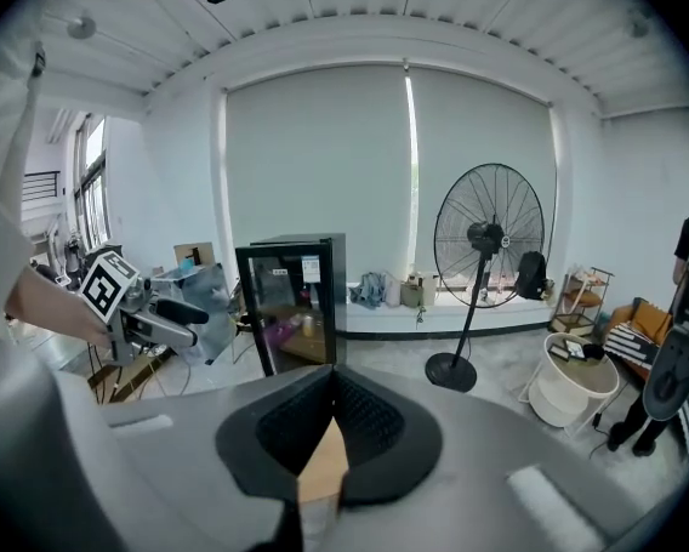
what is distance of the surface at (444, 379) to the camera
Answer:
1.2 metres.
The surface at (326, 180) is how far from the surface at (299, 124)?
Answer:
0.6 metres.
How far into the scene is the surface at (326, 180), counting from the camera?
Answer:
1.5 metres.
